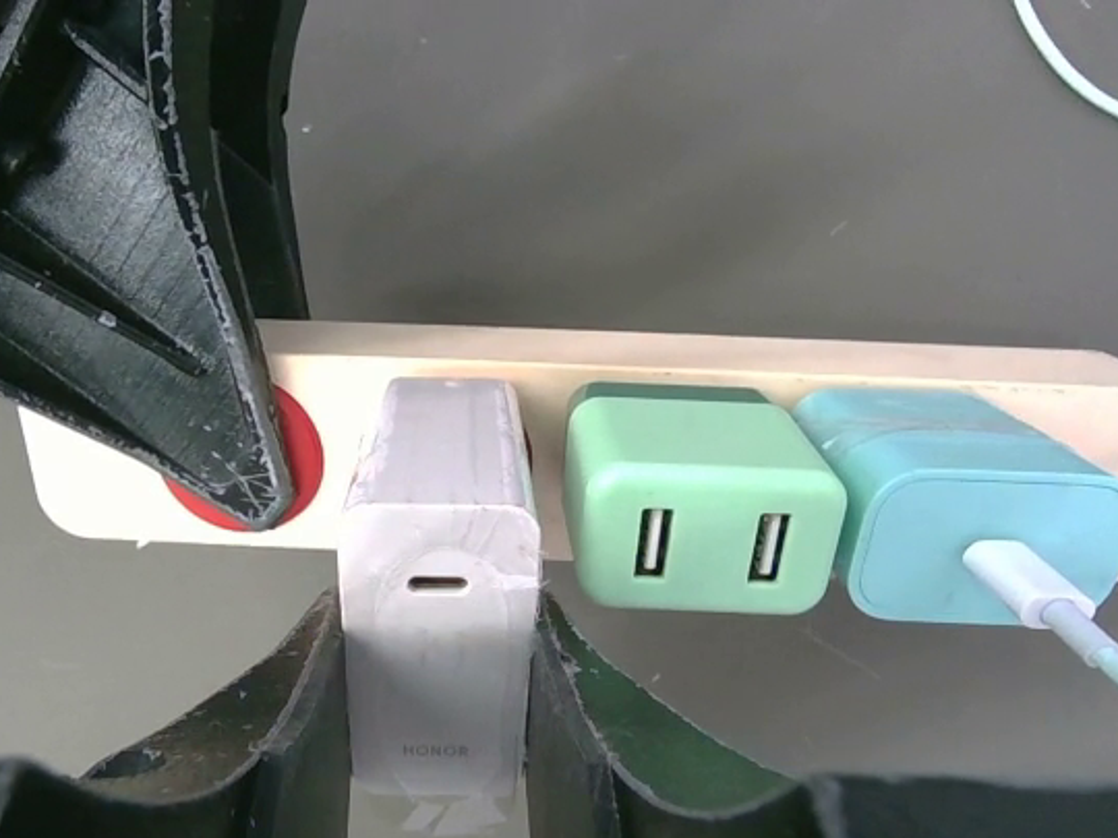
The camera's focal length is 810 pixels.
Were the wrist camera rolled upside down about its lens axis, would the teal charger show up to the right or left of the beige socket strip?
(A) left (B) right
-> (A)
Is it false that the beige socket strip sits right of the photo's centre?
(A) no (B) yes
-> (B)
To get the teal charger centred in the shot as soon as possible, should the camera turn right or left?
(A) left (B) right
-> (B)
